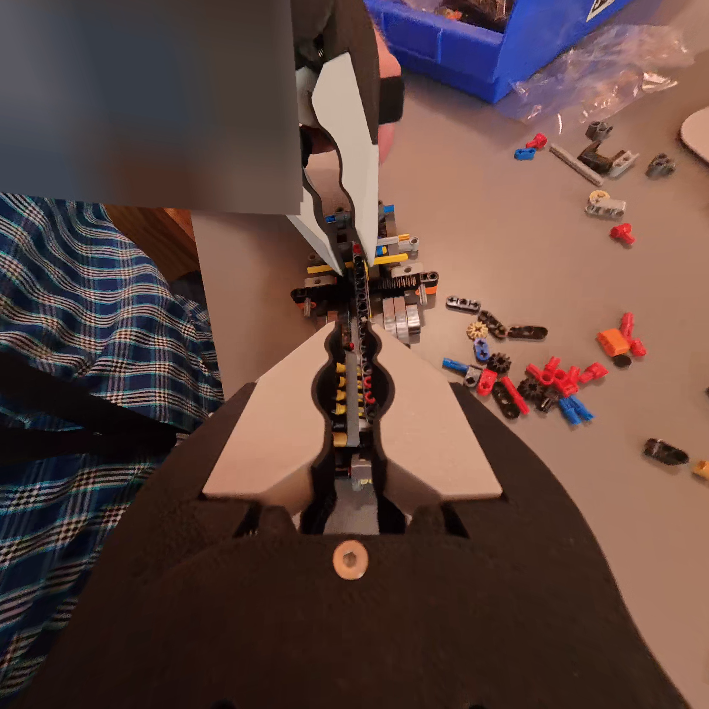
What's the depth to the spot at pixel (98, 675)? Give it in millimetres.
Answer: I'd estimate 38mm.
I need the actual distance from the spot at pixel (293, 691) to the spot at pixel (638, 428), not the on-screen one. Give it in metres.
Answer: Approximately 0.206m.
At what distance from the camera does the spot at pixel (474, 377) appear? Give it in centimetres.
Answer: Its depth is about 18.3cm.
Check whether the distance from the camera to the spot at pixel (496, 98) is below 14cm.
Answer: No
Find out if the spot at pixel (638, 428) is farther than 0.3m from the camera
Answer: No
